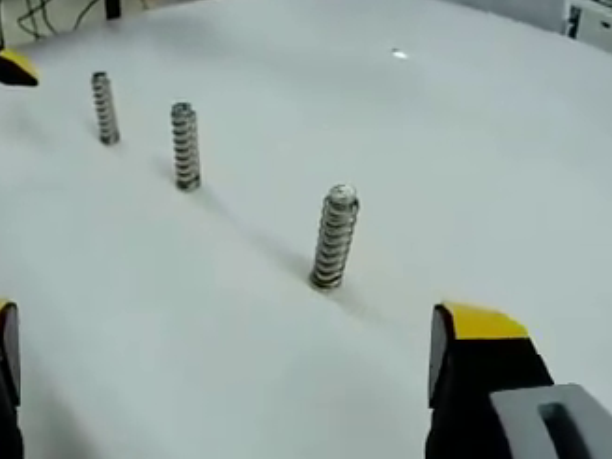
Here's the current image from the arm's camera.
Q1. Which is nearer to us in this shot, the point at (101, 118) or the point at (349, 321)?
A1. The point at (349, 321), by the look of it.

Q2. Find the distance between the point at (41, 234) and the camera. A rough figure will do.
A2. I'd say 201 mm.

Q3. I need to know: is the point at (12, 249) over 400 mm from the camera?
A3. No

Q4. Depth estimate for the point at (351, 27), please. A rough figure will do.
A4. Maybe 609 mm.

